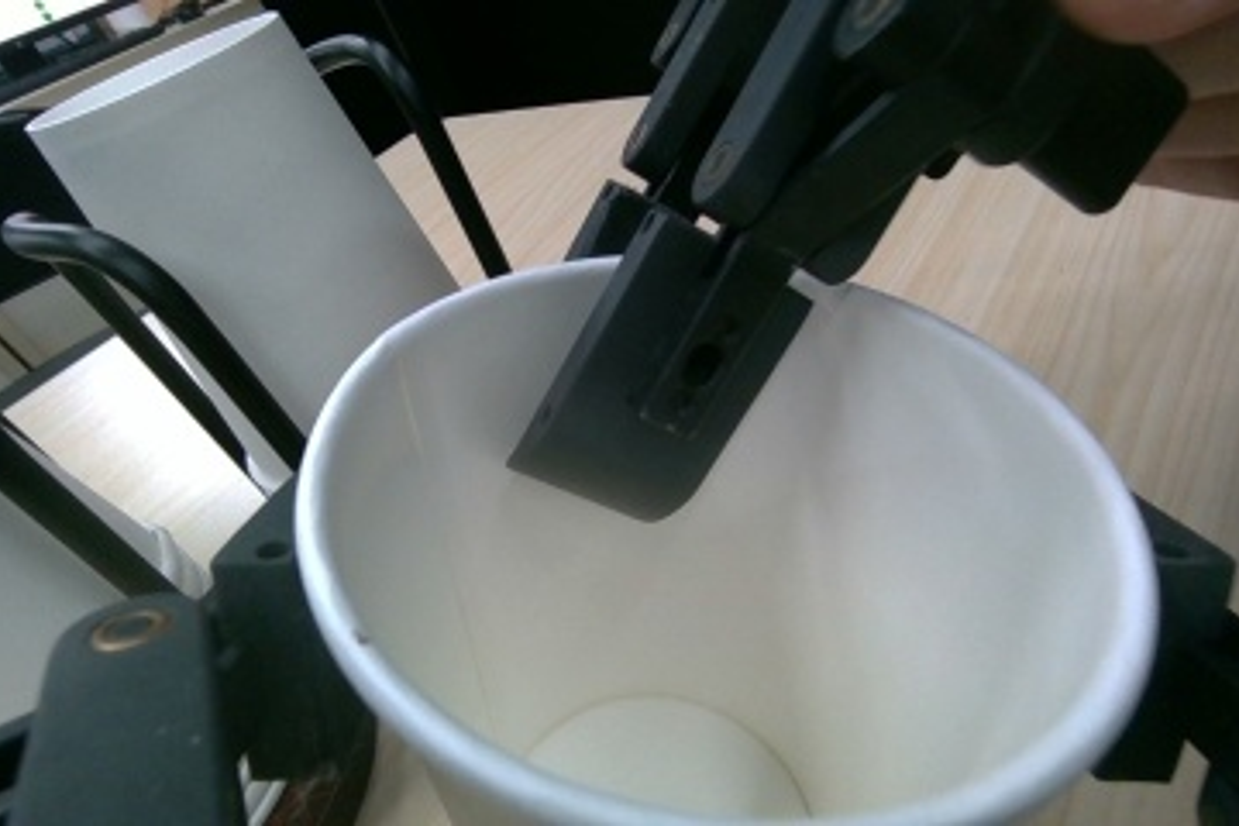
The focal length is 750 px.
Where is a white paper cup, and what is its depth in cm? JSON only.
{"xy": [834, 569], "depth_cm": 10.2}
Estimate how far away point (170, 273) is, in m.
0.133
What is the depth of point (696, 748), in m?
0.134
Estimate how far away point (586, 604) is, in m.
0.118
